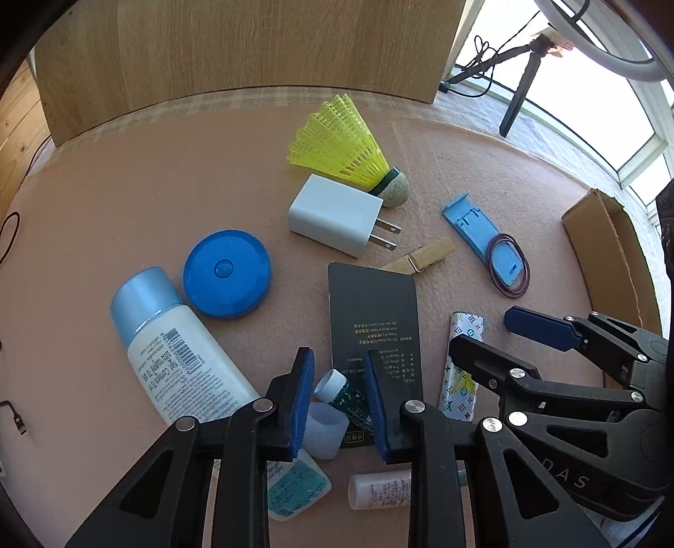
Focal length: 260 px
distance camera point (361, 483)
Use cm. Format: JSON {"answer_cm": 9.4}
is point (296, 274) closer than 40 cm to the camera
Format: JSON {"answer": true}
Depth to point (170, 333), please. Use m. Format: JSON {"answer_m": 0.096}
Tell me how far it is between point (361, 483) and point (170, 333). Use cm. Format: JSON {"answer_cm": 11.0}
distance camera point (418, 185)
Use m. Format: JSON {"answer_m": 0.185}
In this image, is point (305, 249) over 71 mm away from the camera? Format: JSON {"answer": true}
